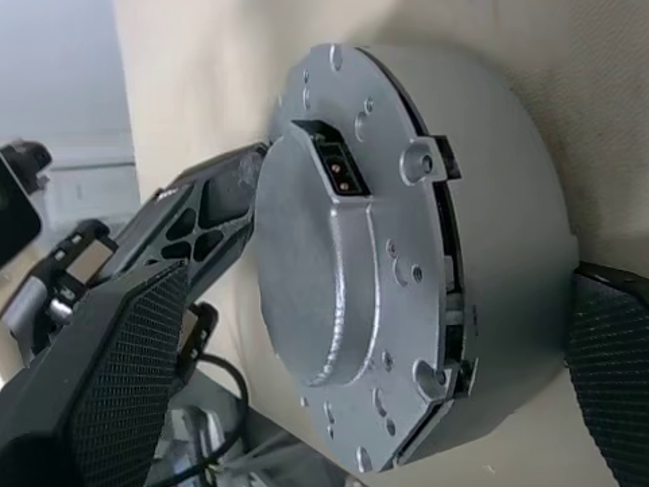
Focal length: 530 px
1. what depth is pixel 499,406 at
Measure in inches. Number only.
3.7
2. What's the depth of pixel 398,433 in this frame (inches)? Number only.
3.7
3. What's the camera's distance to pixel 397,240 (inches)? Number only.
3.6
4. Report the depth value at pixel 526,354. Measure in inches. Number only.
3.5
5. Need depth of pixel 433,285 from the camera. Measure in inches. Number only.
3.3
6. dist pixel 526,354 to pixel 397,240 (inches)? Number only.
1.1
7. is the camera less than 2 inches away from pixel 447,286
no
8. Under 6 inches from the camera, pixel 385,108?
yes
